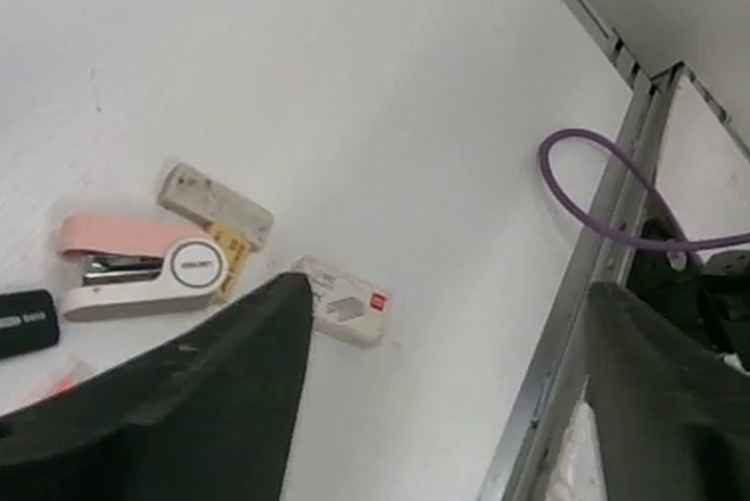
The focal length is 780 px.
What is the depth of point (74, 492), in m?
0.063
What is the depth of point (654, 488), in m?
0.094
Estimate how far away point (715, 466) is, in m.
0.070
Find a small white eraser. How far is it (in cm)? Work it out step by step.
Position in the image: (351, 309)
Edge pixels: (326, 331), (349, 274)
Span in pixels = √((349 − 326)² + (331 − 274)²) = 61 px
True span ≈ 3.2 cm
Depth = focal length × true span ÷ span in pixels = 780 × 3.2 ÷ 61 = 40.9 cm
